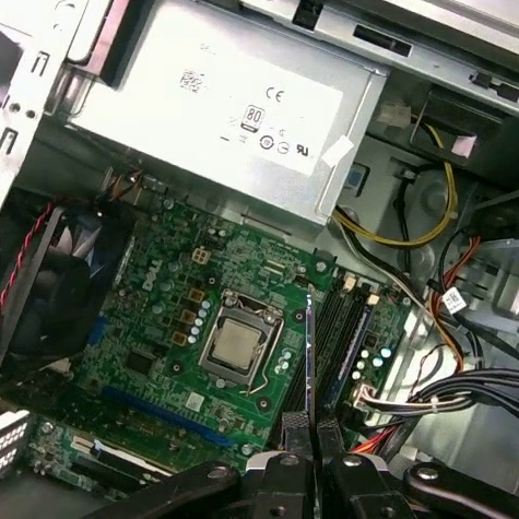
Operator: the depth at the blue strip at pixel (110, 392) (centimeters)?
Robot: 33.7 centimeters.
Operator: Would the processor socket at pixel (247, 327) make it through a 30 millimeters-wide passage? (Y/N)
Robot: N.
